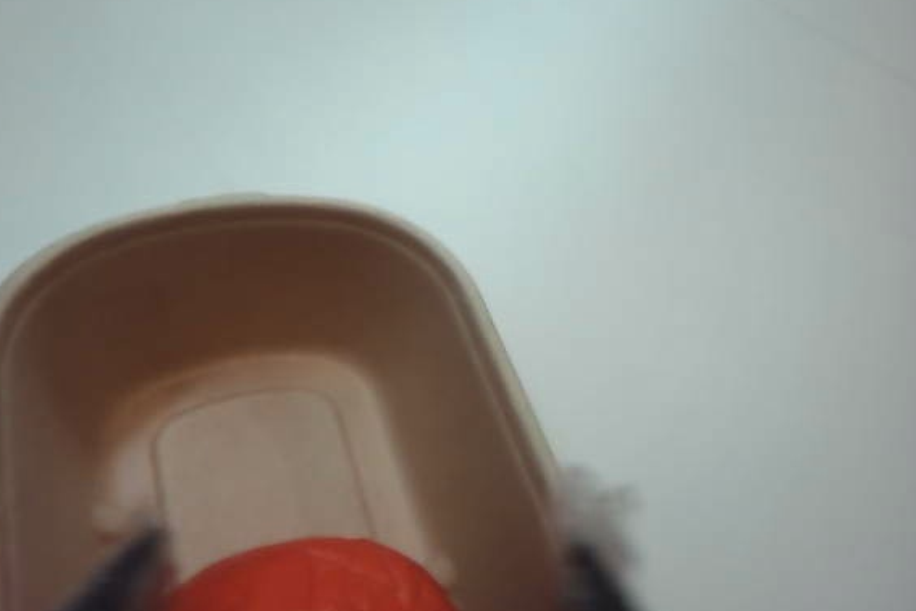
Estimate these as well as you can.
Starting from the middle of the photo, should the arm slide left or right to touch the lunchbox at x=239, y=215?
Answer:
left
To move the orange at x=310, y=602 off the picture by the shortest route, should it be slid right or left?
Answer:
left
